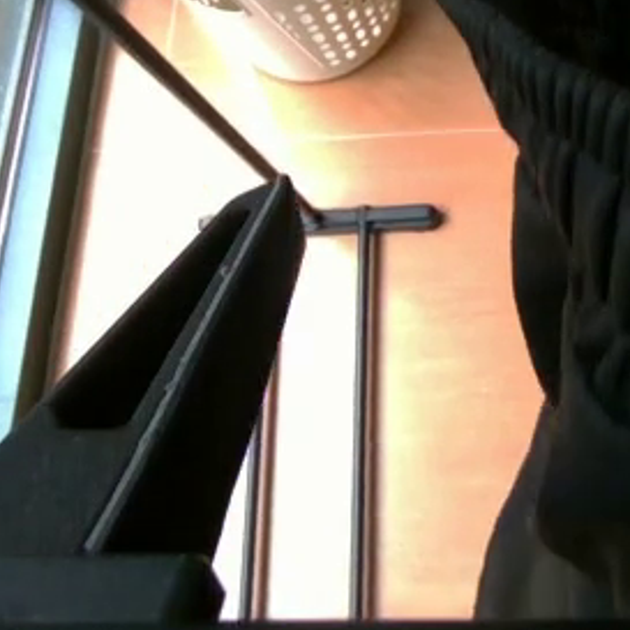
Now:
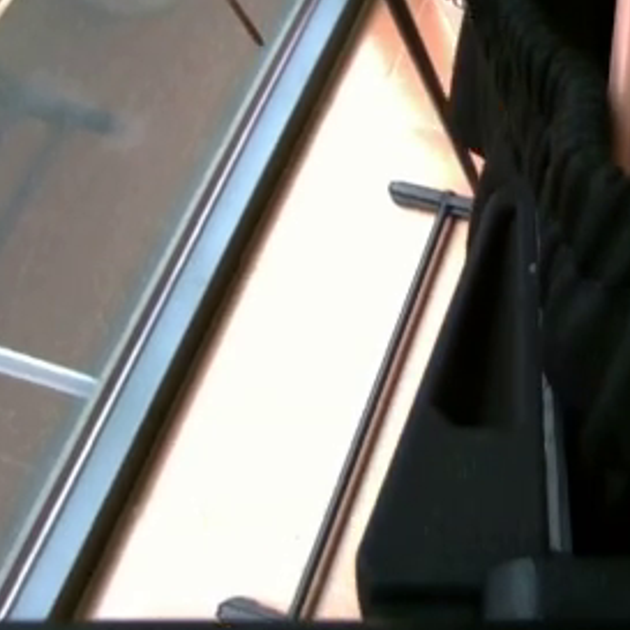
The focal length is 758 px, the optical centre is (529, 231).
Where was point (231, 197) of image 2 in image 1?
[11, 290]
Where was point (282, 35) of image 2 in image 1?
[14, 82]
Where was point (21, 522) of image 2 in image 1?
out of view
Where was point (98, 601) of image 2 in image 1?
out of view
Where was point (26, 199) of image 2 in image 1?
out of view
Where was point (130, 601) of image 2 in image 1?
out of view
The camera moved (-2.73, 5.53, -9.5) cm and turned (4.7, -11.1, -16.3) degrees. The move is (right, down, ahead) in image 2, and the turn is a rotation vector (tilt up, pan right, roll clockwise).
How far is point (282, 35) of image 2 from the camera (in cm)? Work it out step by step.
Match in image 1: (14, 82)
Lens distortion: too large to triangulate
Depth by eye ≈ 158.9 cm
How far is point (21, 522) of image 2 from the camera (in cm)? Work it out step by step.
Match in image 1: out of view, so can't triangulate
Depth by eye ≈ 119.1 cm
